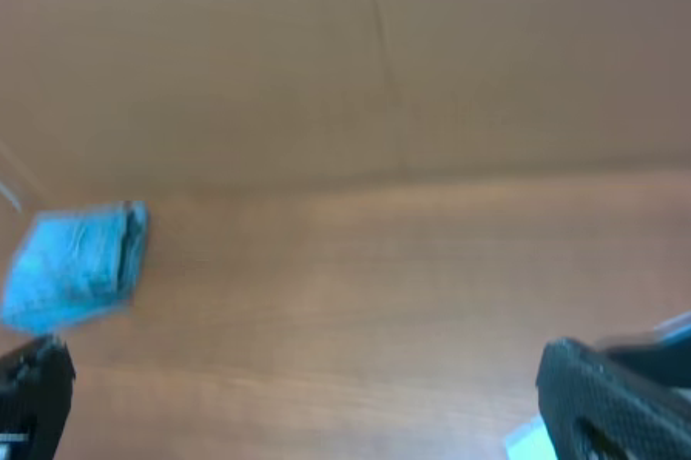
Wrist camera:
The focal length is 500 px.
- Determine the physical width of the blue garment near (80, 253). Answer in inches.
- 9.5 inches
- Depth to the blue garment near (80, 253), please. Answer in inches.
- 35.3 inches
